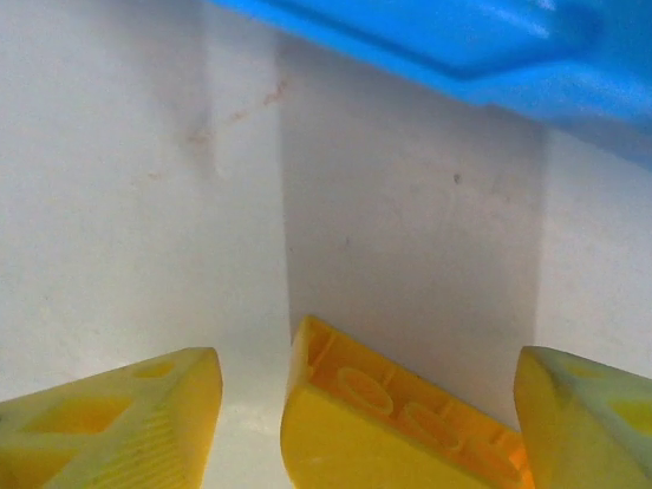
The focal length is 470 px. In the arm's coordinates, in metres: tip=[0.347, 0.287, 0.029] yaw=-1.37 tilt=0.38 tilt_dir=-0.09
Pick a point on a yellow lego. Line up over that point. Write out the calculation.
Yellow lego: pixel (366, 424)
Spot straight below the gripper: (369, 371)
Error right in the image ≈ -0.002 m
Error up in the image ≈ -0.003 m
Image right, in the arm's axes = (cos(yaw), sin(yaw)) = (cos(-1.37), sin(-1.37)) = (0.199, -0.980)
Image up, in the arm's axes = (-sin(yaw), cos(yaw)) = (0.980, 0.199)
Move = error right · image right + error up · image up = -0.002 · (0.199, -0.980) + (-0.003) · (0.980, 0.199) = (-0.003, 0.001) m
Target = tip + move = (0.347, 0.287) + (-0.003, 0.001) = (0.344, 0.288) m
Distance to move = √((-0.003)² + 0.001²) = 0.003 m
Already lined up (within 0.02 m)? 0.003 < 0.02, so yes
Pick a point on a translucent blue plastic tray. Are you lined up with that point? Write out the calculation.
Translucent blue plastic tray: pixel (599, 28)
Spot straight below the gripper: (369, 371)
Error right in the image ≈ 0.021 m
Error up in the image ≈ 0.057 m
Image right, in the arm's axes = (cos(yaw), sin(yaw)) = (cos(-1.37), sin(-1.37)) = (0.199, -0.980)
Image up, in the arm's axes = (-sin(yaw), cos(yaw)) = (0.980, 0.199)
Move = error right · image right + error up · image up = 0.021 · (0.199, -0.980) + 0.057 · (0.980, 0.199) = (0.060, -0.009) m
Target = tip + move = (0.347, 0.287) + (0.060, -0.009) = (0.407, 0.278) m
Distance to move = √(0.060² + (-0.009)²) = 0.061 m
Lined up (within 0.02 m)? 0.061 ≥ 0.02, so no
